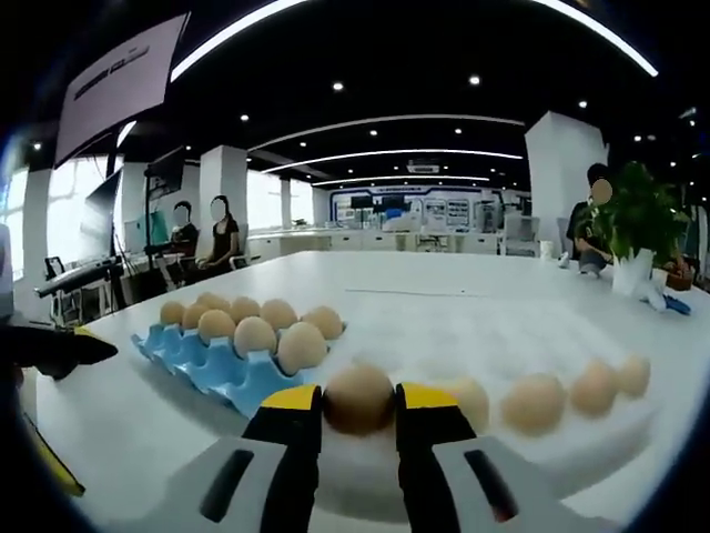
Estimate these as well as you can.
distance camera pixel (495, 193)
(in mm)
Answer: Roughly 5366 mm.
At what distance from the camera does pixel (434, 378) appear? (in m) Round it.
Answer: 0.15 m or so.
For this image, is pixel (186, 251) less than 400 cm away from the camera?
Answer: Yep
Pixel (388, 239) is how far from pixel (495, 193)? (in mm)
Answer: They're about 4682 mm apart.
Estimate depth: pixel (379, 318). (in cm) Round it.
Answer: Depth: 25 cm.
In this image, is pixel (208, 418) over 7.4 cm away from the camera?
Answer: Yep
